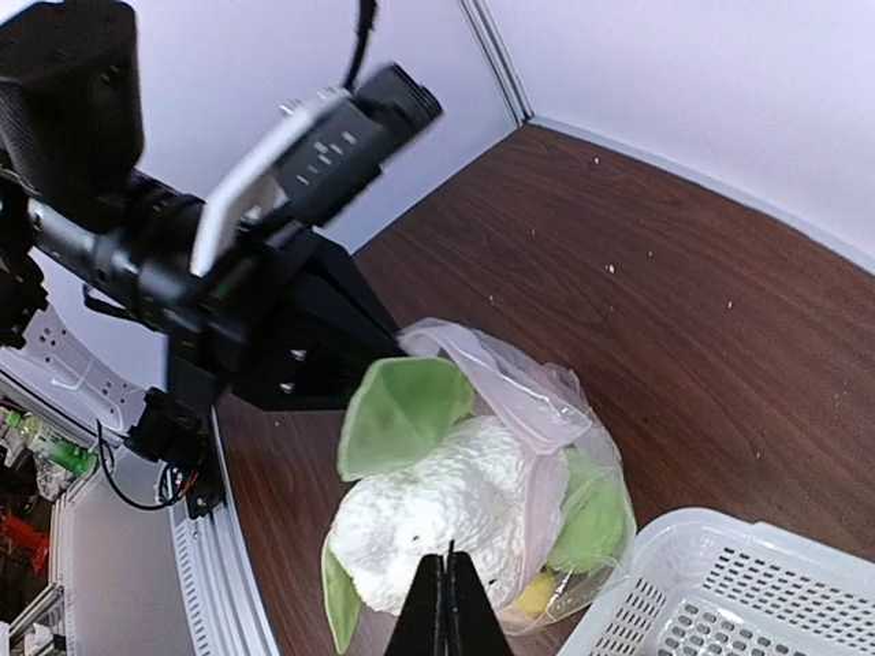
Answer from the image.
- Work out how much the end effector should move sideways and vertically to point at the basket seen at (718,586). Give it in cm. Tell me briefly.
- 18.4 centimetres right and 17.2 centimetres down, roughly.
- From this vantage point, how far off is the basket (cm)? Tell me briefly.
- Depth: 24.1 centimetres.
